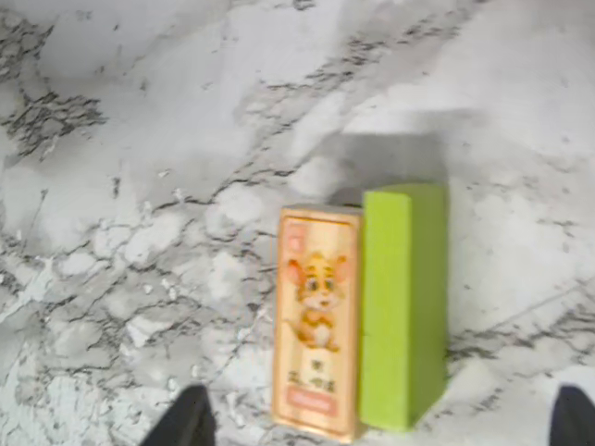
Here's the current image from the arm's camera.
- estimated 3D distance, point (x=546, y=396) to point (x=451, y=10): 11.1cm
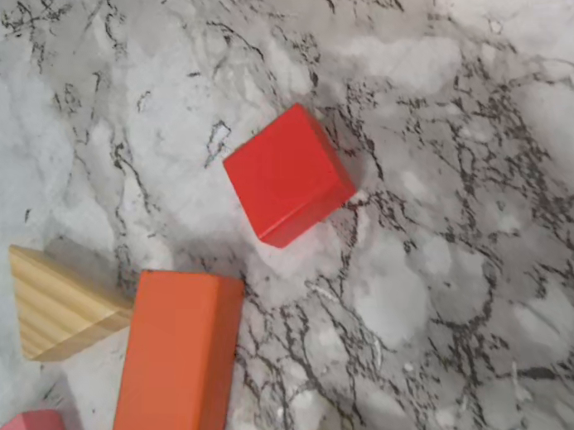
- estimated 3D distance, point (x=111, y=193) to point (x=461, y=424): 14.6cm
